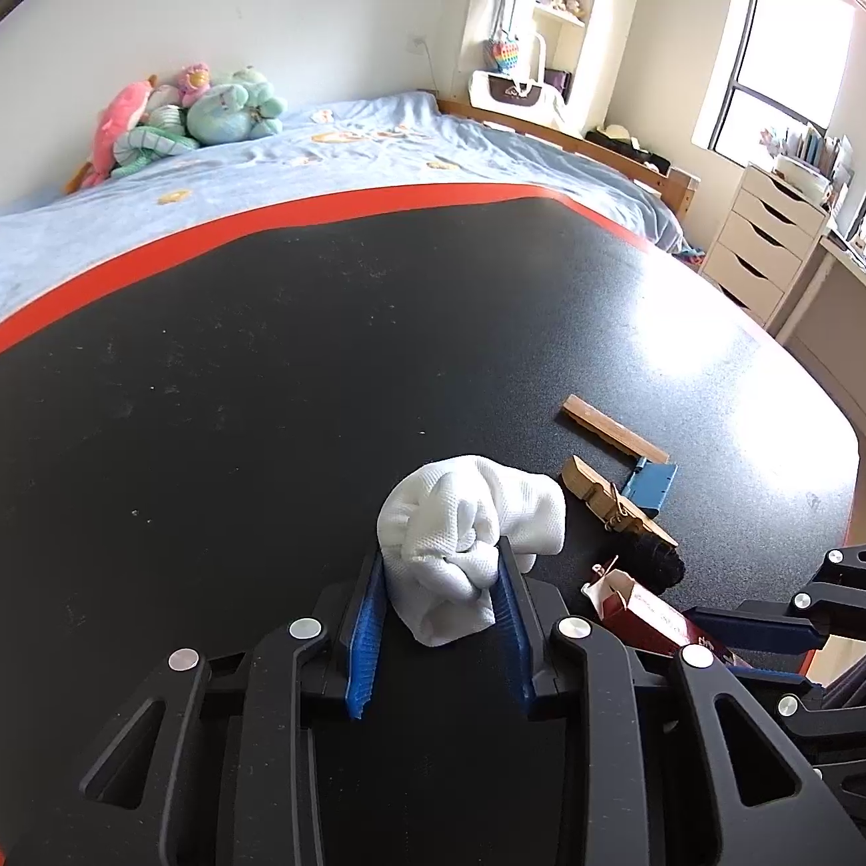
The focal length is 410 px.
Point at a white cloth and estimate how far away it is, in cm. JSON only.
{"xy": [443, 521], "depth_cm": 10.0}
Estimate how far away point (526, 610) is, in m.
0.085
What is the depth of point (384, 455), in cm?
17.7
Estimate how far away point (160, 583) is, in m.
0.126
